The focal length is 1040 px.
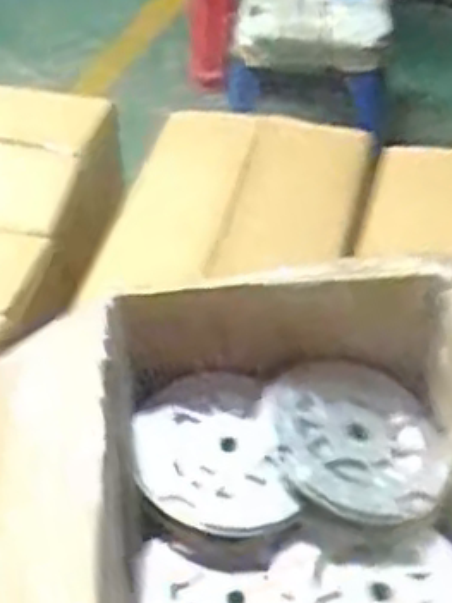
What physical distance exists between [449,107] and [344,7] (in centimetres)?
34.5

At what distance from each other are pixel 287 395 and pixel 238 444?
0.051 metres

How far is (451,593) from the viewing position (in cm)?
71.8

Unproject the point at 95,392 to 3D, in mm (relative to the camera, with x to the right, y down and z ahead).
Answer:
(-87, 61, 695)

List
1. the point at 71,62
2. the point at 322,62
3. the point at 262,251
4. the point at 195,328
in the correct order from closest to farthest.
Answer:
the point at 195,328 → the point at 262,251 → the point at 322,62 → the point at 71,62

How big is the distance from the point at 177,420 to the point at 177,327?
0.069 m

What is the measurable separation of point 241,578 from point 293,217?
0.497 m

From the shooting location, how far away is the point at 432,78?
203.1 cm

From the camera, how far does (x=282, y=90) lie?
2.021m

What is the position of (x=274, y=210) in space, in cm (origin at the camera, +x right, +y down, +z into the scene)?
(5.2, -9.9, 113.2)

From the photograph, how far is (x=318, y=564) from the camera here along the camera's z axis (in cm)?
72.8

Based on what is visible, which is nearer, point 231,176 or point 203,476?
point 203,476

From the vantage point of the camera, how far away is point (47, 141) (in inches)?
48.08

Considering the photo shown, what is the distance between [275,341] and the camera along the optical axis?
785 millimetres

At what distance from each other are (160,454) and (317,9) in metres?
1.245

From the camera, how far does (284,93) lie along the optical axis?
202.8cm

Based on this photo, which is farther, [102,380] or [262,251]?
[262,251]

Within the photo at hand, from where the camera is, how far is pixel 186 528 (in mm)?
731

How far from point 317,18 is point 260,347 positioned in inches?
45.52

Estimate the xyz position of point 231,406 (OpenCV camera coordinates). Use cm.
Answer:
(0.3, 7.7, 78.2)

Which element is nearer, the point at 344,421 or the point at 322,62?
the point at 344,421

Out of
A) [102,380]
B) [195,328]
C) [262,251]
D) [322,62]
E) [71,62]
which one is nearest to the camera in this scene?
[102,380]

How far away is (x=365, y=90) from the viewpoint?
2043 mm
